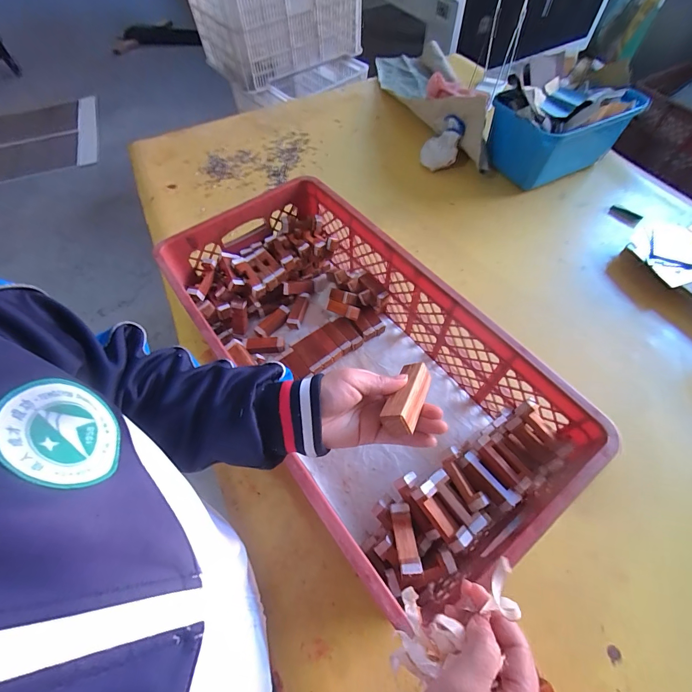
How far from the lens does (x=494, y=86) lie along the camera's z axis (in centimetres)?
111.2

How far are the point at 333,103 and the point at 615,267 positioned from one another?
0.976 metres

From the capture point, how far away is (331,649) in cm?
44.0

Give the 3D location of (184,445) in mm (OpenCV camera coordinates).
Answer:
(-137, 85, 292)

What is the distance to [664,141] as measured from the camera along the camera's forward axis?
1124 mm

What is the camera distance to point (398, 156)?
930 mm

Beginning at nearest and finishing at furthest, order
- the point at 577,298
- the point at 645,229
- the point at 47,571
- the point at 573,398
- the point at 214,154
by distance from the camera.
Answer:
the point at 47,571
the point at 573,398
the point at 577,298
the point at 645,229
the point at 214,154

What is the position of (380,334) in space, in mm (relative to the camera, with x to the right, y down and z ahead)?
(67, -22, 658)

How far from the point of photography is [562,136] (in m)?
0.730

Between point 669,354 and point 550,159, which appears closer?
point 669,354

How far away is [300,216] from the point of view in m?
0.681

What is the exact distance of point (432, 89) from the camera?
108.5 cm

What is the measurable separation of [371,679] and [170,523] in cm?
39.7

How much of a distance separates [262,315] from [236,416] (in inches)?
16.27

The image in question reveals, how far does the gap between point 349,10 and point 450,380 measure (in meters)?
1.551

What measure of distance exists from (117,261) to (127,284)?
157mm

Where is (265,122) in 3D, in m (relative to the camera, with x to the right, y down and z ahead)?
(-0.248, -0.691, 1.063)

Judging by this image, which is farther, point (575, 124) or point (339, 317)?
point (575, 124)

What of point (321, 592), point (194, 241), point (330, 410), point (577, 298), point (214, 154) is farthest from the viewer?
point (214, 154)

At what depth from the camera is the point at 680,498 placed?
51.8 centimetres

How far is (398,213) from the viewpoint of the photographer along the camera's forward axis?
838 millimetres

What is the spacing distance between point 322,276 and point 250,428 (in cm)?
49.7

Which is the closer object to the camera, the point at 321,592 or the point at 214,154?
the point at 321,592
